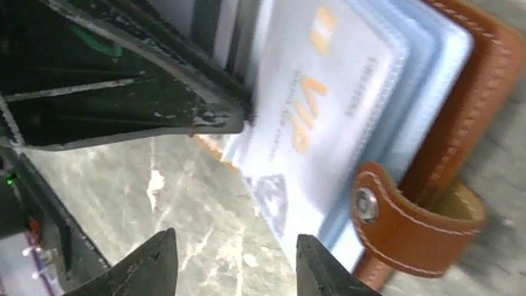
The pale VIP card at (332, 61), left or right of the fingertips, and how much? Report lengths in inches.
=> 1.1 right
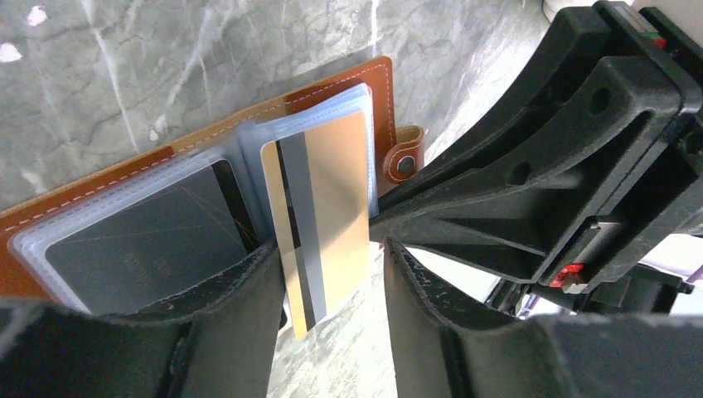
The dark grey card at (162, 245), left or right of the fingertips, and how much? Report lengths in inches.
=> 2.1 left
